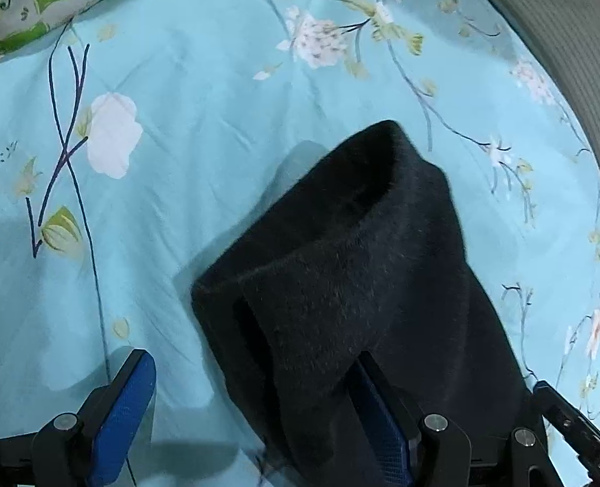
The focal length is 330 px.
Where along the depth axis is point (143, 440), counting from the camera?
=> About 10.9 cm from the camera.
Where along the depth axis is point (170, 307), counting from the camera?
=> About 12.1 cm from the camera.
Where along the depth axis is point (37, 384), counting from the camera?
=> About 9.0 cm from the camera.
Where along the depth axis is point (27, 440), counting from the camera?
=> About 5.3 cm from the camera.
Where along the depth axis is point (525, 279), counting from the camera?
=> About 26.1 cm from the camera.
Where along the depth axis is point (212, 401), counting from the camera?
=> About 12.4 cm from the camera.
